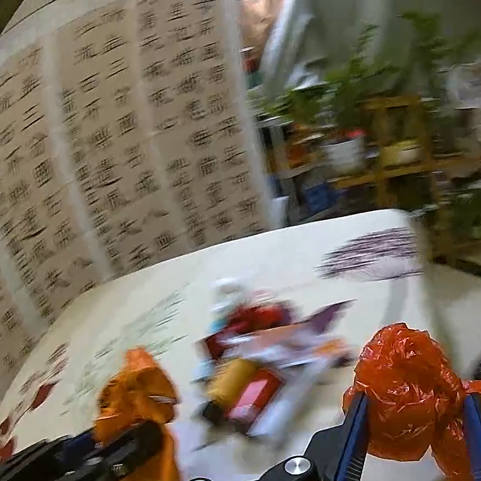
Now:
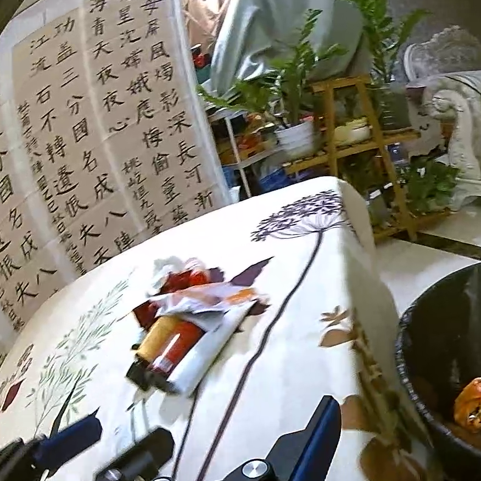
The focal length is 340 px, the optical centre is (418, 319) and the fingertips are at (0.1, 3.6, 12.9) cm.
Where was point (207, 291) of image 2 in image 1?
[290, 338]
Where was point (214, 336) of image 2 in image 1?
[300, 388]
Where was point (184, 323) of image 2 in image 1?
[265, 370]
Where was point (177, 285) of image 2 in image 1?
[248, 318]
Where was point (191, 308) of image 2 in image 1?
[279, 359]
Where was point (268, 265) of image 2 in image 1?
[347, 309]
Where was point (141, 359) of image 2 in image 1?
[217, 400]
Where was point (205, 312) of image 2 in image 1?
[290, 361]
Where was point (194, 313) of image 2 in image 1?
[282, 365]
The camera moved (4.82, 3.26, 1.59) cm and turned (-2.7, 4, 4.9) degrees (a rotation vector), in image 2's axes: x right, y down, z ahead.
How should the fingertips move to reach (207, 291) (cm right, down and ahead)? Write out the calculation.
Same point in image 1: (290, 338)
Lens distortion: too large to triangulate
Depth by eye ≈ 22.2 cm
Right of the camera ≈ -16.0 cm
Down from the camera ≈ -2.1 cm
From the fingertips = (right, down, depth) - fingertips = (-16.0, -2.1, 22.2) - (0.1, 3.6, 12.9) = (-16.1, -5.7, 9.3) cm
Between the fingers? no
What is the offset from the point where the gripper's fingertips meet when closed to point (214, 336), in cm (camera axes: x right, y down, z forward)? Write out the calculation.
Same point in image 1: (300, 388)
Lens distortion: too large to triangulate
Depth by eye ≈ 20.4 cm
Right of the camera ≈ -14.1 cm
Down from the camera ≈ 1.2 cm
From the fingertips = (right, down, depth) - fingertips = (-14.1, 1.2, 20.4) - (0.1, 3.6, 12.9) = (-14.2, -2.4, 7.5) cm
Between the fingers? no
